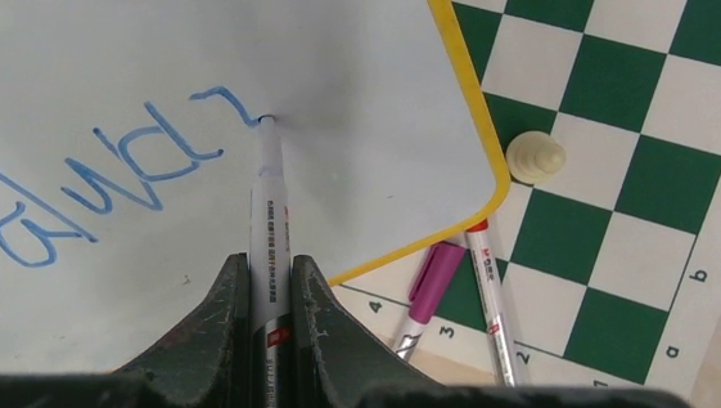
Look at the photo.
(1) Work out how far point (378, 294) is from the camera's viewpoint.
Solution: 11.1 in.
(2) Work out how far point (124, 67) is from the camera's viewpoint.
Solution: 5.6 in.
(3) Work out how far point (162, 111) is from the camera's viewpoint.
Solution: 6.2 in.
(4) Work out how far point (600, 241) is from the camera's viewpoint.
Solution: 10.7 in.
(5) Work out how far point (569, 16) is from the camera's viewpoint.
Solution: 10.4 in.
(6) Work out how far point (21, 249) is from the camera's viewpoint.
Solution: 7.4 in.
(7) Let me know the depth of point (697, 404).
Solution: 10.9 in.
